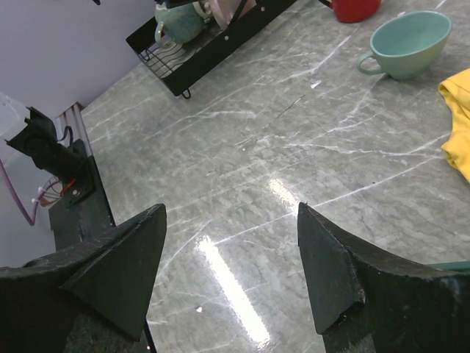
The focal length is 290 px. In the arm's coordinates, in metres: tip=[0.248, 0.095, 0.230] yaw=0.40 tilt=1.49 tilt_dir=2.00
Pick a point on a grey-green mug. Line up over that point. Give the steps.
Grey-green mug: at (408, 42)
Where the gripper would land: (314, 298)
Error right in the picture ≈ 0.191 m
Error up in the picture ≈ 0.325 m
Picture right, in the arm's axes = (cos(yaw), sin(yaw)) = (cos(0.40), sin(0.40)) = (0.921, 0.389)
Picture up, in the arm's axes = (-sin(yaw), cos(yaw)) = (-0.389, 0.921)
Move = error right * picture right + error up * picture up = 0.191 * (0.921, 0.389) + 0.325 * (-0.389, 0.921) = (0.049, 0.374) m
New position = tip + move = (0.248, 0.095) + (0.049, 0.374) = (0.297, 0.469) m
Distance to move = sqrt(0.049^2 + 0.374^2) = 0.377 m
Lined up before the move (within 0.02 m)? 0.377 >= 0.02, so no
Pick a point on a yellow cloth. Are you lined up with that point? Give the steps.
Yellow cloth: at (454, 88)
Where the gripper would land: (314, 298)
Error right in the picture ≈ 0.209 m
Error up in the picture ≈ 0.218 m
Picture right, in the arm's axes = (cos(yaw), sin(yaw)) = (cos(0.40), sin(0.40)) = (0.921, 0.389)
Picture up, in the arm's axes = (-sin(yaw), cos(yaw)) = (-0.389, 0.921)
Move = error right * picture right + error up * picture up = 0.209 * (0.921, 0.389) + 0.218 * (-0.389, 0.921) = (0.108, 0.282) m
New position = tip + move = (0.248, 0.095) + (0.108, 0.282) = (0.356, 0.377) m
Distance to move = sqrt(0.108^2 + 0.282^2) = 0.302 m
Lined up (within 0.02 m)? 0.302 >= 0.02, so no
